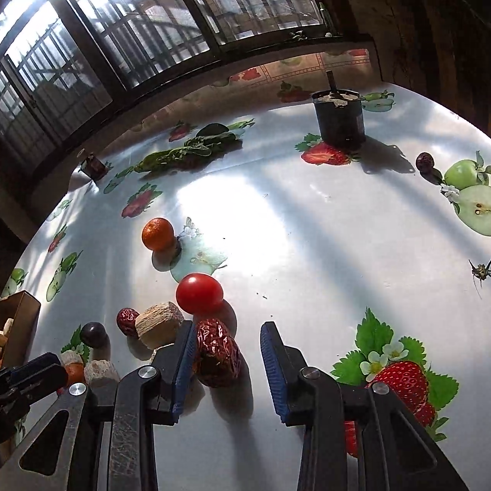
If the camera panned right, would the orange at pixel (157, 233)'s distance from the centre of the view grow?
A) yes B) no
Answer: A
Is the claim 'the orange at pixel (157, 233) is nearer the camera than the wrinkled red date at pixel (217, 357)' true?
A) yes B) no
Answer: B
If a banner gradually covered the image from the top down, which of the orange at pixel (157, 233) or the wrinkled red date would be hidden first?
A) the orange B) the wrinkled red date
Answer: A
If you faced the camera, which of your ears, right or left, would be farther from the orange at pixel (157, 233)?
A) left B) right
Answer: A
